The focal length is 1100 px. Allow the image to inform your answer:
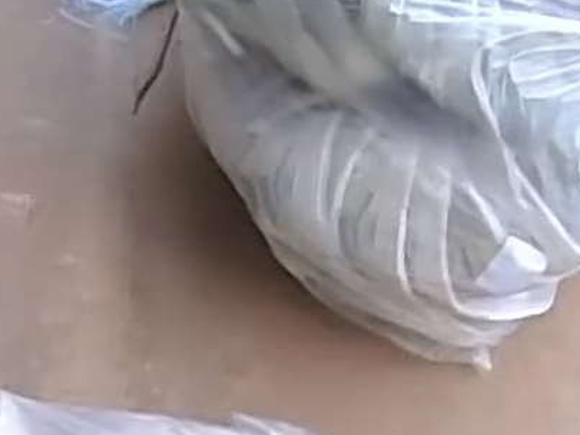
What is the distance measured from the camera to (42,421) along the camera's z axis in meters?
0.740

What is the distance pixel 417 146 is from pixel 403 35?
0.084 metres

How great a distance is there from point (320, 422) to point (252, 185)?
0.194 metres

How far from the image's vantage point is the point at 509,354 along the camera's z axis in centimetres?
89.8

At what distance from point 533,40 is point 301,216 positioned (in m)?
0.217

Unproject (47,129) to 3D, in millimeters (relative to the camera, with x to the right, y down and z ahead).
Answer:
(-221, -81, 1037)

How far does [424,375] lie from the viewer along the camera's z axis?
0.897 metres

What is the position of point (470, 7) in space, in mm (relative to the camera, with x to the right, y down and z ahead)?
(134, -156, 808)

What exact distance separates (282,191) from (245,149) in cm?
6.2

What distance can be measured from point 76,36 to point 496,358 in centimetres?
52.8

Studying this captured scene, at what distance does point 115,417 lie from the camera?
769mm

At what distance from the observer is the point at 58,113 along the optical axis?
105.1cm

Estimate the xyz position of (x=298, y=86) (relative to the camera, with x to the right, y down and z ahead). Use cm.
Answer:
(0.7, -10.2, 85.6)

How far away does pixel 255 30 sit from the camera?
87.7cm

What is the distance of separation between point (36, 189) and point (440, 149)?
14.70 inches

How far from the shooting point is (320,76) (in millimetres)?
845

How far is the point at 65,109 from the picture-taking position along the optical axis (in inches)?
41.64

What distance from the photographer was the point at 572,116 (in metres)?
0.770
